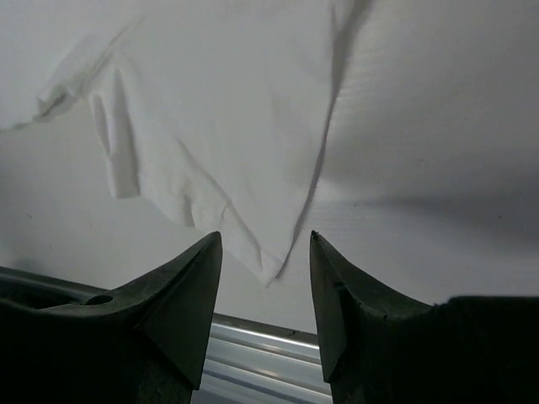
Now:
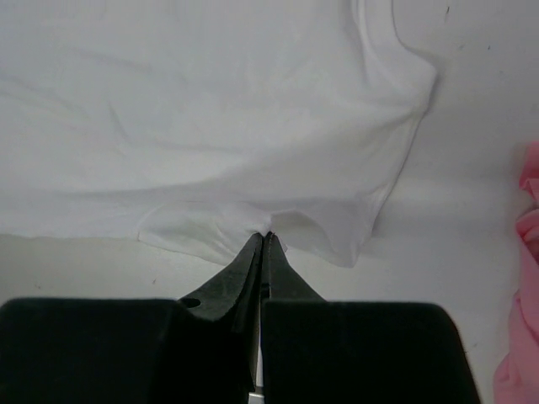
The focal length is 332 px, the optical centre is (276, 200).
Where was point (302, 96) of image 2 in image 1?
out of view
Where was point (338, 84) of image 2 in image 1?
out of view
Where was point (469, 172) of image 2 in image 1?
out of view
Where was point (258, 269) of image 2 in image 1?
on the gripper
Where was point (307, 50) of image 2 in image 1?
out of view
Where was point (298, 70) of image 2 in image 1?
out of view
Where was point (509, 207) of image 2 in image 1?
out of view
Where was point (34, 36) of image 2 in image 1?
out of view
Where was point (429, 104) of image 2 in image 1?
out of view
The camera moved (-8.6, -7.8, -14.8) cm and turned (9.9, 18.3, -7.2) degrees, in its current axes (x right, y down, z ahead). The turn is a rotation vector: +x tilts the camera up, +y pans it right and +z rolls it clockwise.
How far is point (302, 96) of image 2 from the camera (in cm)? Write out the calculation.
In image 1: out of view, so can't triangulate
Depth by eye ≈ 29.7 cm
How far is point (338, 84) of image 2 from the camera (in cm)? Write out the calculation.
In image 1: out of view, so can't triangulate
Depth by eye ≈ 28.9 cm
